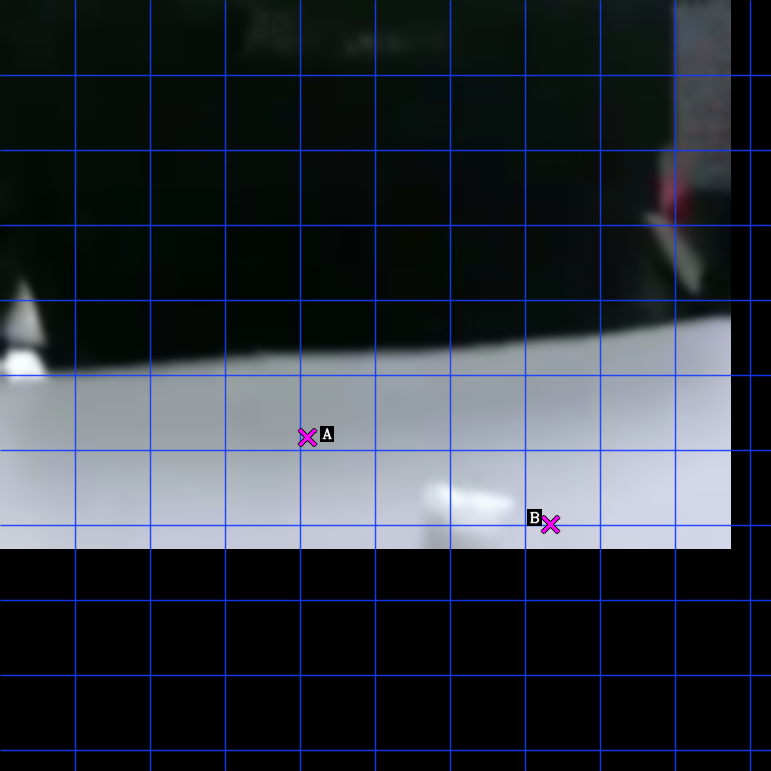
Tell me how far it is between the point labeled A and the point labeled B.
Approx. 4 inches

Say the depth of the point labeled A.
Approx. 18 inches

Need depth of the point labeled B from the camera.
Approx. 16 inches

